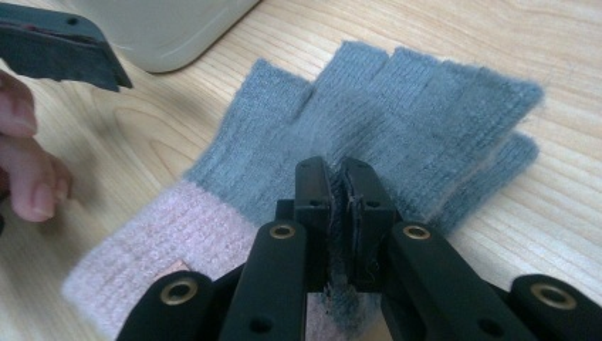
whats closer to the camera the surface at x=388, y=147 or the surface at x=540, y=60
surface at x=388, y=147
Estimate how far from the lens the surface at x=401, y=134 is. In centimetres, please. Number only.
11.0
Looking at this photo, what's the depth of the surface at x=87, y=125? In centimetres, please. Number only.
18.3
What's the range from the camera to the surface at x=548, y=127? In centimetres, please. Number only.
13.5
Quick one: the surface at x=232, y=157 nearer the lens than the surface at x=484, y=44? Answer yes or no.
Yes.
